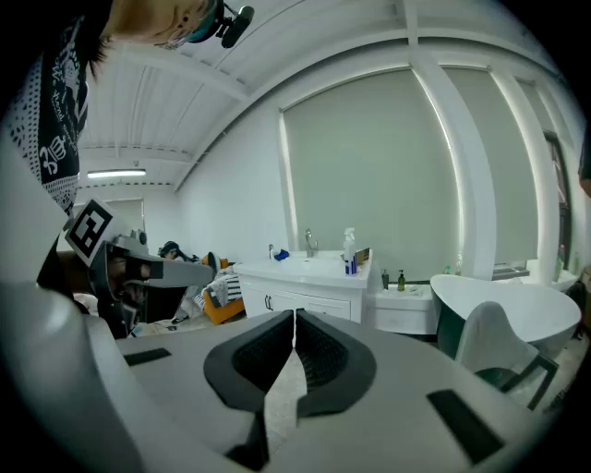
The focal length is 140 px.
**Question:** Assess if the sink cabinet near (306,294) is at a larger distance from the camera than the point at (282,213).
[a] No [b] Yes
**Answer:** a

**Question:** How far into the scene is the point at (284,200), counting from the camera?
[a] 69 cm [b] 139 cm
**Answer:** b

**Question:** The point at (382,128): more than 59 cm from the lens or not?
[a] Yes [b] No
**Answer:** a

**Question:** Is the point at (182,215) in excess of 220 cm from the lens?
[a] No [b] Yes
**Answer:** b

